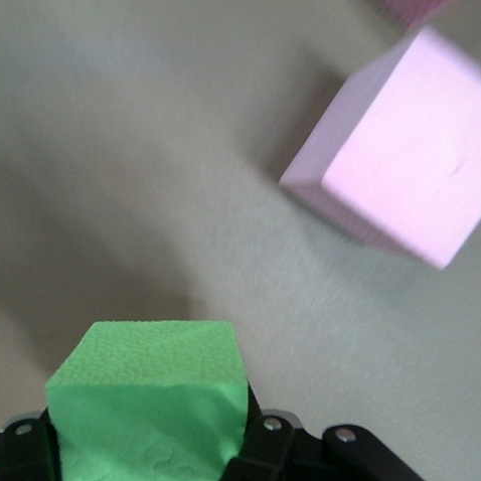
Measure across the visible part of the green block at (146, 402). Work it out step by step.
Real size: about 5.7 cm
Endpoints: (47, 402), (247, 402)
Size in pixels = 247 - 47 = 200 px
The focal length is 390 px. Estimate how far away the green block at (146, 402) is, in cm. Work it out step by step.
Depth = focal length * real size / size in pixels = 390 * 5.7 / 200 = 11.1 cm
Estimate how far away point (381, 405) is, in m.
0.214
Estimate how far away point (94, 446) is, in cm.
11.2
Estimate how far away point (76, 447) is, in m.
0.113
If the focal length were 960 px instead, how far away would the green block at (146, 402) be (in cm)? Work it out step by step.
Depth = focal length * real size / size in pixels = 960 * 5.7 / 200 = 27.4 cm
